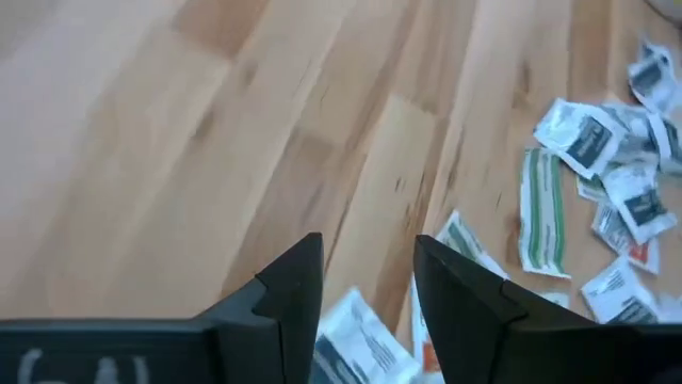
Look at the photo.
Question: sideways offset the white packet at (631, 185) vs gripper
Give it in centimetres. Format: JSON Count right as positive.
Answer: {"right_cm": 19.8}

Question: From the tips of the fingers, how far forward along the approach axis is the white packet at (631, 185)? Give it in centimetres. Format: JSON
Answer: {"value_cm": 13.9}

